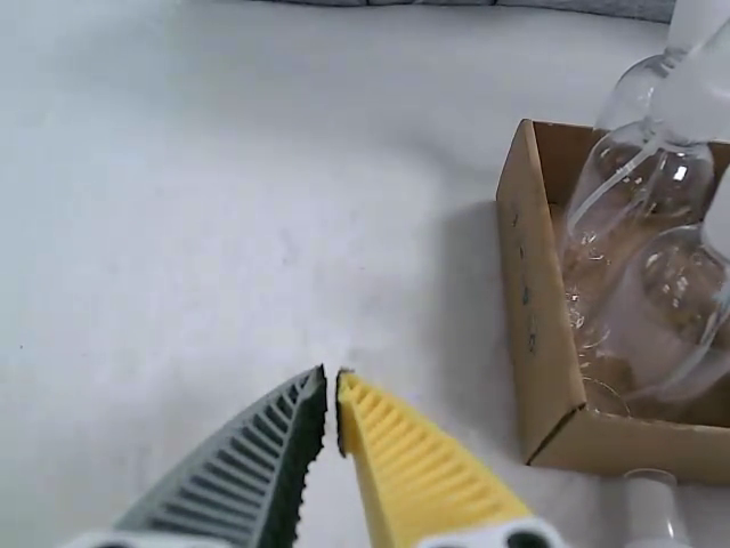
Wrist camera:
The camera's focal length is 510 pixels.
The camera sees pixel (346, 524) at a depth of 19.7 centimeters.
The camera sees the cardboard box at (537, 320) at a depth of 22.8 centimeters.
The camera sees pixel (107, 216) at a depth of 28.5 centimeters.
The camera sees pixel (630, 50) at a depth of 44.0 centimeters.
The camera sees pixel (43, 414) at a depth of 21.4 centimeters.
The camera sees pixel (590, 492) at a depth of 21.1 centimeters.
